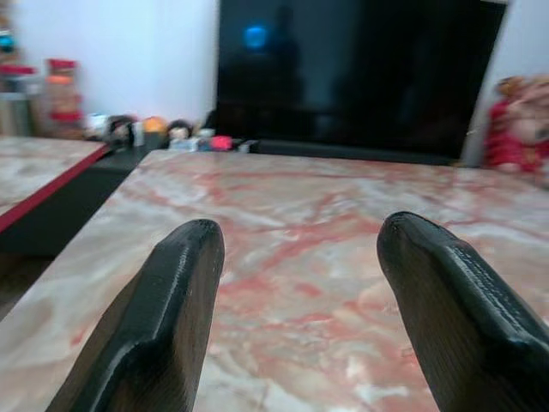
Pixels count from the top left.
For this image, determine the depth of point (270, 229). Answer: Its depth is about 18.0 inches.
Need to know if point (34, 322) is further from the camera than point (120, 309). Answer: yes
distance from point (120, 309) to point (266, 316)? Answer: They're about 9.9 inches apart.
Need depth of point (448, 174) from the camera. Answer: That's 34.3 inches.
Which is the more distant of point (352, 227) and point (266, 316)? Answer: Farther: point (352, 227)
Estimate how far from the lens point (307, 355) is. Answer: Roughly 10.4 inches from the viewpoint.
